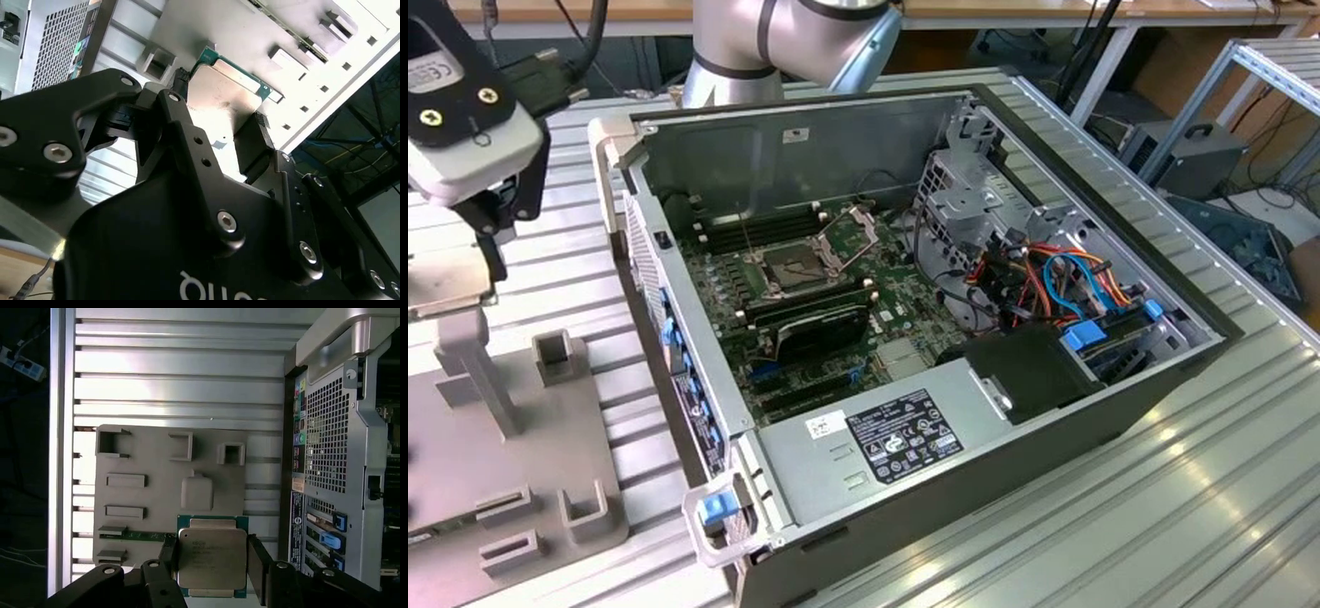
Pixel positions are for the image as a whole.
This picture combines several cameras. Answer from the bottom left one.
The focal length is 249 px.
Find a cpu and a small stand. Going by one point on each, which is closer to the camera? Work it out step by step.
Cpu: at (212, 558), depth ≈ 15.1 cm
Small stand: at (197, 492), depth ≈ 22.1 cm
Compare the depths: 15.1 < 22.1
Answer: cpu
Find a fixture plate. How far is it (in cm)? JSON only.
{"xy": [149, 471], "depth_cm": 35.9}
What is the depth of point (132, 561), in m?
0.365
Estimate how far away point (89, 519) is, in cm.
37.0
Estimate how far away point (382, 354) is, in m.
0.212
